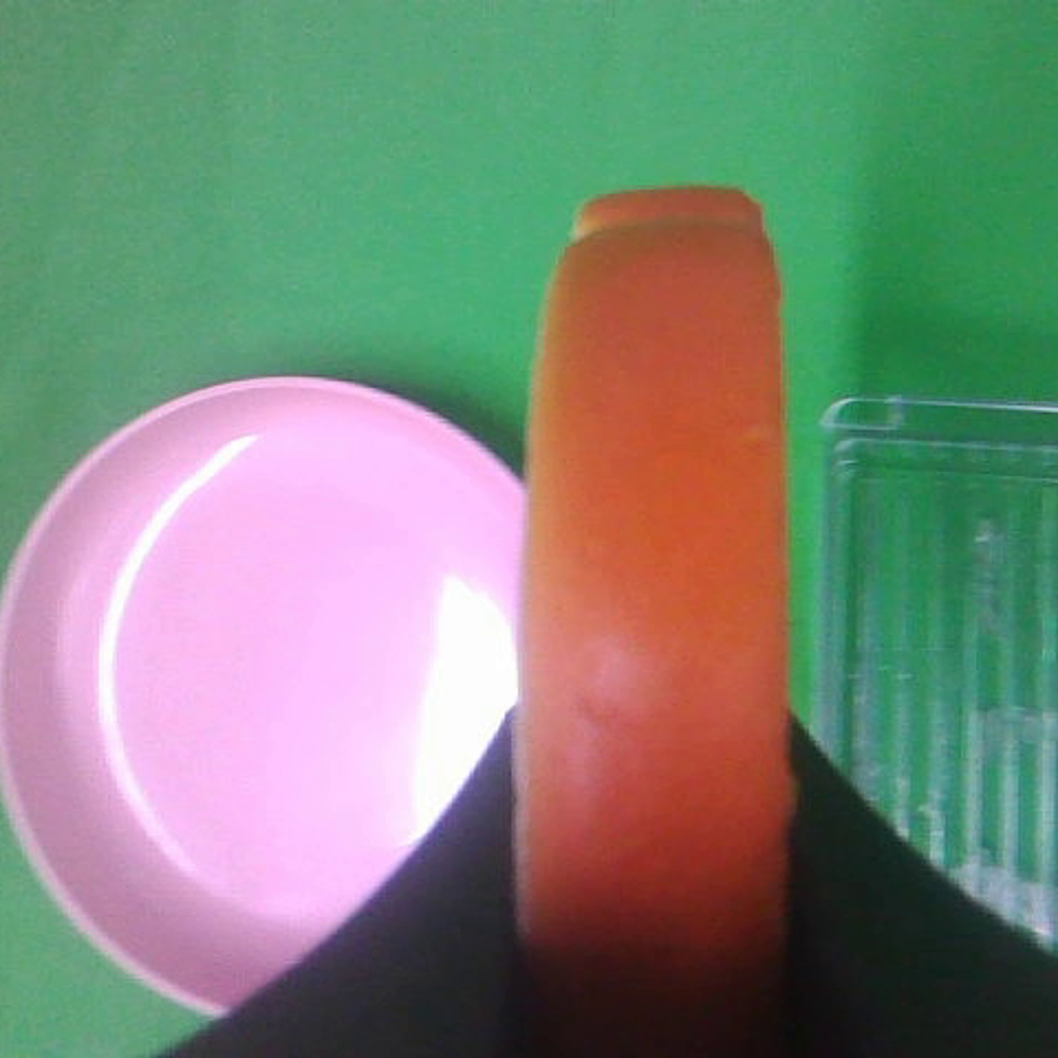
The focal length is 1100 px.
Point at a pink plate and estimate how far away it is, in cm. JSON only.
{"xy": [254, 649], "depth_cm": 37.8}
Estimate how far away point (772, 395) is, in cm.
8.0
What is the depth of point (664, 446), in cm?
7.6
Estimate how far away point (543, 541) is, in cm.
7.7
